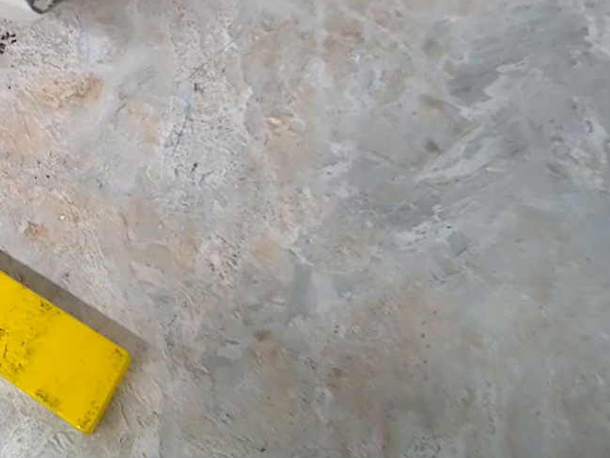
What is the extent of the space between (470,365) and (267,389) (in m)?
0.07

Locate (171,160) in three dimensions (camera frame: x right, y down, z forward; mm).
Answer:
(-52, -25, 258)

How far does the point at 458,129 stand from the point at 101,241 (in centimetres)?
14.2

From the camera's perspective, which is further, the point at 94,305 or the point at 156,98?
the point at 156,98

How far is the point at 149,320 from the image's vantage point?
0.785ft

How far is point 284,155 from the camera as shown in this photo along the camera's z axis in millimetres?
267

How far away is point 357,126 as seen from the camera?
0.28m

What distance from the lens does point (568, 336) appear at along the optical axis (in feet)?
0.87

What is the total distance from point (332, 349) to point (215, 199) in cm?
6.5

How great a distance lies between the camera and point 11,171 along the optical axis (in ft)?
0.80

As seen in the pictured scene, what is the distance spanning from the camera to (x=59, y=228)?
24.1cm

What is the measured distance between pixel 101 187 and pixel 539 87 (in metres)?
0.17

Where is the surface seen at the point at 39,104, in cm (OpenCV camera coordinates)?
(-11.0, -4.9, 25.3)

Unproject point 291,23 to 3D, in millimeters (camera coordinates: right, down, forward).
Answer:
(-7, -81, 284)

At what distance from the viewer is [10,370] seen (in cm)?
20.9

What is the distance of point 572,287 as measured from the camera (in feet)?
0.89

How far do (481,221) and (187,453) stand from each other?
0.13 metres

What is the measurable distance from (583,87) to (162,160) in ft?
0.52

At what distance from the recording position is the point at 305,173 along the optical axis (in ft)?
0.87

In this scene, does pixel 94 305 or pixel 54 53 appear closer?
pixel 94 305
